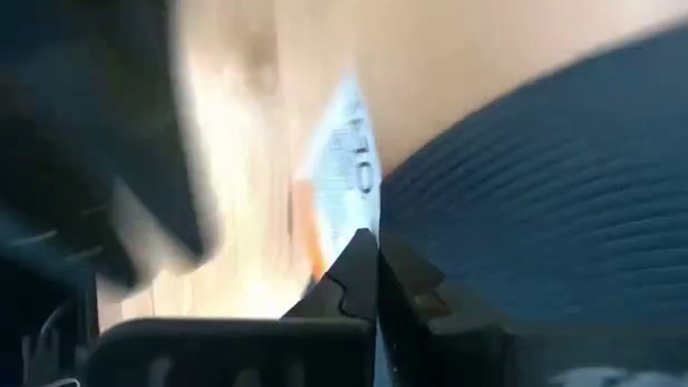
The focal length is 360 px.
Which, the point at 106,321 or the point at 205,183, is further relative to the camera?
the point at 106,321

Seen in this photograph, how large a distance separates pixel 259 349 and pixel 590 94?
12.6 centimetres

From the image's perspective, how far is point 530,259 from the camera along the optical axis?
12.3 cm

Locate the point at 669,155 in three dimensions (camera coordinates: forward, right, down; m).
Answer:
(0.104, 0.093, -0.011)

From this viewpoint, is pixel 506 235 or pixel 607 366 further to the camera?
pixel 506 235

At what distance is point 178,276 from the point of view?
0.235 m

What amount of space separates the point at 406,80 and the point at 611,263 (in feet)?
0.315

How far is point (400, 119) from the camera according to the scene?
149mm

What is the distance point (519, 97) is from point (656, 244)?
0.060 m

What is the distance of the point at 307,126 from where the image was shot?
176 mm

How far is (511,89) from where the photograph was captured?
12.7 cm

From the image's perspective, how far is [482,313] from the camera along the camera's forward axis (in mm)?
61

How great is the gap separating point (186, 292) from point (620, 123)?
0.777 ft

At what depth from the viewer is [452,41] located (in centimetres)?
13.8

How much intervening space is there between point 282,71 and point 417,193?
0.095 meters

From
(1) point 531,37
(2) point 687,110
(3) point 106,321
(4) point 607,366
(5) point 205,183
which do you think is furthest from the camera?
(3) point 106,321

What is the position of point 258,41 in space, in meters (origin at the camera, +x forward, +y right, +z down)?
(0.194, -0.046, -0.082)

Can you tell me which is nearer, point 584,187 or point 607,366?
point 607,366

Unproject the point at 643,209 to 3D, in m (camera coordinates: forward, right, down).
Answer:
(0.107, 0.088, 0.005)

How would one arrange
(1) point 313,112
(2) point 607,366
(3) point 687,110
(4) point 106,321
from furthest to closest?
(4) point 106,321, (1) point 313,112, (3) point 687,110, (2) point 607,366

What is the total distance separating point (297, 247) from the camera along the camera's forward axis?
18.0 centimetres

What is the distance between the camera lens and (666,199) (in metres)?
0.104

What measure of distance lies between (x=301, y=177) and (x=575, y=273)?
0.119 m
